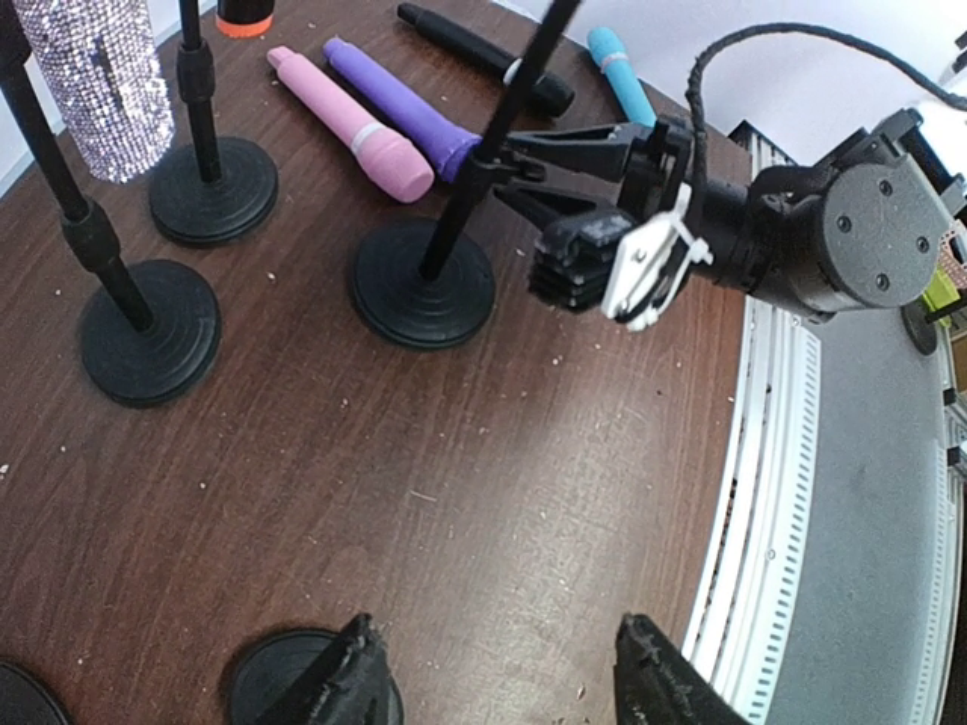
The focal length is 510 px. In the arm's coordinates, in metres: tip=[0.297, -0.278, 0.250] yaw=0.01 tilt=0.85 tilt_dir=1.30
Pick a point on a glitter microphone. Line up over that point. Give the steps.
Glitter microphone: at (123, 106)
Spot straight below the gripper: (391, 590)
Offset right in the image ≈ -0.123 m
Offset up in the image ≈ 0.135 m
Image right, in the arm's axes = (cos(yaw), sin(yaw)) = (cos(0.01), sin(0.01)) = (1.000, 0.010)
Image up, in the arm's axes = (-sin(yaw), cos(yaw)) = (-0.010, 1.000)
Move = offset right · image right + offset up · image up = -0.123 · (1.000, 0.010) + 0.135 · (-0.010, 1.000) = (-0.124, 0.134) m
Goal = tip + move = (0.297, -0.278) + (-0.124, 0.134) = (0.173, -0.144) m
Distance to move = √((-0.124)² + 0.134²) = 0.183 m
Lined up before the move (within 0.02 m)? 0.183 ≥ 0.02, so no
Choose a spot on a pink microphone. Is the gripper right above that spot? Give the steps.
Pink microphone: at (387, 157)
Spot straight below the gripper: (391, 590)
Offset right in the image ≈ -0.035 m
Offset up in the image ≈ 0.314 m
Image right, in the arm's axes = (cos(yaw), sin(yaw)) = (cos(0.01), sin(0.01)) = (1.000, 0.010)
Image up, in the arm's axes = (-sin(yaw), cos(yaw)) = (-0.010, 1.000)
Move = offset right · image right + offset up · image up = -0.035 · (1.000, 0.010) + 0.314 · (-0.010, 1.000) = (-0.038, 0.314) m
Goal = tip + move = (0.297, -0.278) + (-0.038, 0.314) = (0.259, 0.036) m
Distance to move = √((-0.038)² + 0.314²) = 0.316 m
Lined up (within 0.02 m)? 0.316 ≥ 0.02, so no
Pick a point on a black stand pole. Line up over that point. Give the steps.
Black stand pole: at (216, 185)
Spot straight below the gripper: (391, 590)
Offset right in the image ≈ -0.167 m
Offset up in the image ≈ 0.277 m
Image right, in the arm's axes = (cos(yaw), sin(yaw)) = (cos(0.01), sin(0.01)) = (1.000, 0.010)
Image up, in the arm's axes = (-sin(yaw), cos(yaw)) = (-0.010, 1.000)
Move = offset right · image right + offset up · image up = -0.167 · (1.000, 0.010) + 0.277 · (-0.010, 1.000) = (-0.170, 0.275) m
Goal = tip + move = (0.297, -0.278) + (-0.170, 0.275) = (0.127, -0.003) m
Distance to move = √((-0.170)² + 0.275²) = 0.323 m
Lined up before the move (within 0.02 m)? 0.323 ≥ 0.02, so no
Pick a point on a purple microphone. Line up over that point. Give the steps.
Purple microphone: at (441, 139)
Spot straight below the gripper: (391, 590)
Offset right in the image ≈ 0.006 m
Offset up in the image ≈ 0.347 m
Image right, in the arm's axes = (cos(yaw), sin(yaw)) = (cos(0.01), sin(0.01)) = (1.000, 0.010)
Image up, in the arm's axes = (-sin(yaw), cos(yaw)) = (-0.010, 1.000)
Move = offset right · image right + offset up · image up = 0.006 · (1.000, 0.010) + 0.347 · (-0.010, 1.000) = (0.003, 0.347) m
Goal = tip + move = (0.297, -0.278) + (0.003, 0.347) = (0.300, 0.069) m
Distance to move = √(0.003² + 0.347²) = 0.347 m
Lined up before the move (within 0.02 m)? 0.347 ≥ 0.02, so no
